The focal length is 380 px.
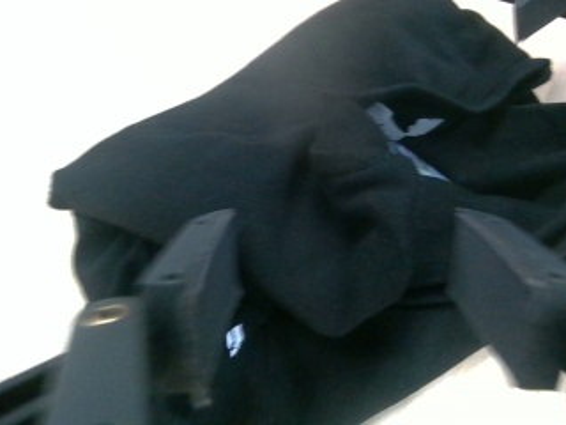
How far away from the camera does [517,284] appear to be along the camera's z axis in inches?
2.86

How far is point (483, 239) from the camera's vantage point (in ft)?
0.278

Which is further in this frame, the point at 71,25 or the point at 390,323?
the point at 71,25

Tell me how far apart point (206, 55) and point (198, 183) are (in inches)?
5.66

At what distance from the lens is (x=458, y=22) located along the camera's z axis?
243mm

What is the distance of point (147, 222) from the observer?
143 millimetres

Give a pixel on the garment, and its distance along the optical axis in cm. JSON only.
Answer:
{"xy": [347, 239], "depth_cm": 15.5}

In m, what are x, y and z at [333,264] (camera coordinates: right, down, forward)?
(0.019, 0.019, 0.142)

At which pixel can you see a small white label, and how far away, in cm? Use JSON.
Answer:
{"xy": [428, 126], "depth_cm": 21.5}

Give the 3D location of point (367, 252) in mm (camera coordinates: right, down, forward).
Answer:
(33, 16, 148)

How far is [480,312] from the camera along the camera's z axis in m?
0.086

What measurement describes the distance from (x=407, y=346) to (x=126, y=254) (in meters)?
0.100

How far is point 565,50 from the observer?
303 millimetres

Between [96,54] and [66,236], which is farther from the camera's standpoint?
[96,54]

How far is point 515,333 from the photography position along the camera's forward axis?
0.074 m

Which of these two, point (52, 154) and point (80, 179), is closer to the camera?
point (80, 179)

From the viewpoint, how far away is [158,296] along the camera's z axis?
0.073 m

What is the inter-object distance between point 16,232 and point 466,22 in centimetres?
28.0

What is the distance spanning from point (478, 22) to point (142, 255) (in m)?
0.252
